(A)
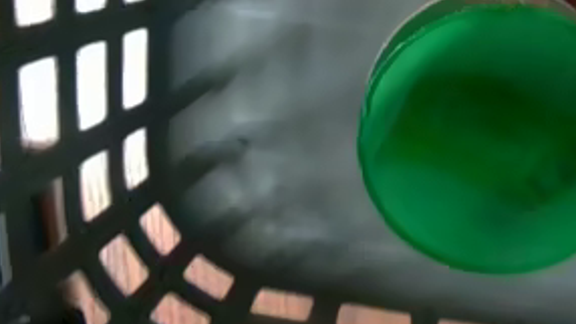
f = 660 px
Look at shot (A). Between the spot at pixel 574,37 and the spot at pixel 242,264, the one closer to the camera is the spot at pixel 574,37.
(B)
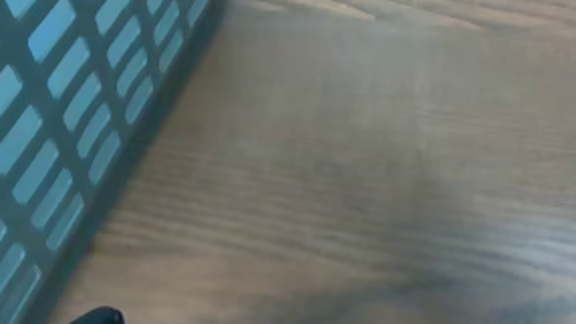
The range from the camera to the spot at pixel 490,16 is 42 centimeters.
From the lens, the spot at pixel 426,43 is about 41 centimeters away.
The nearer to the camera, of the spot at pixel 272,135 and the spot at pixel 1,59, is the spot at pixel 1,59.
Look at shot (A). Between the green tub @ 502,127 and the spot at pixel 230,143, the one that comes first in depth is the green tub @ 502,127.
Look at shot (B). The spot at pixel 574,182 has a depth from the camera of 35 centimeters.
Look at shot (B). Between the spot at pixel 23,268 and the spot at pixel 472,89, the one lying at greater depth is the spot at pixel 472,89.
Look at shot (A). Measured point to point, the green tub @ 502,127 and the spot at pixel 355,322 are 12 centimeters apart.
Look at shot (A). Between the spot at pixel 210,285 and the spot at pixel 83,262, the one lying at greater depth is the spot at pixel 210,285.
